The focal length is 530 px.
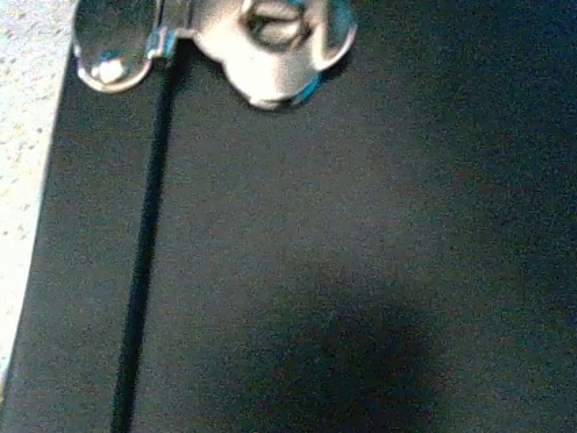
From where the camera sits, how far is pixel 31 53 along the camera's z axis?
0.29 metres

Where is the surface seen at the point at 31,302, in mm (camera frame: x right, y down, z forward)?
(-32, 11, 70)

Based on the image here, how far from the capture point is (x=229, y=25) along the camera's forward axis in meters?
0.08

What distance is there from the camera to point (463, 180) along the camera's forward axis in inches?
2.83

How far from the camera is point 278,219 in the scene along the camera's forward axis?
7.3 centimetres

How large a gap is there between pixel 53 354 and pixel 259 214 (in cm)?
3.1

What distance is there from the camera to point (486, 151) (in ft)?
0.24

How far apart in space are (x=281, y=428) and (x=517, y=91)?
56mm

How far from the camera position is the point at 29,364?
0.07 m

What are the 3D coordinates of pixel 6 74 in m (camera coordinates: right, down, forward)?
(-0.145, -0.074, 0.286)

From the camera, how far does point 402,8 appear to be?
0.260 ft

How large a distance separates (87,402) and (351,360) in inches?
1.27

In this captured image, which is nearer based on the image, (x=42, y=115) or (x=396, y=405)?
(x=396, y=405)

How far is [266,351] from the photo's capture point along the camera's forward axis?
69 millimetres

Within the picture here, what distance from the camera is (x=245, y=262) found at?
0.237 feet

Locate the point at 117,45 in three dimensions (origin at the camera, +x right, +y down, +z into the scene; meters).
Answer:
(-0.024, -0.024, 0.076)

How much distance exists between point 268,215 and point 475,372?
0.03 metres

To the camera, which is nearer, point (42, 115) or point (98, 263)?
point (98, 263)

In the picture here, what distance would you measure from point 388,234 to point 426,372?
1.8 cm

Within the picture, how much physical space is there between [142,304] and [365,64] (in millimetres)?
46

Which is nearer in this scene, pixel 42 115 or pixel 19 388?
pixel 19 388
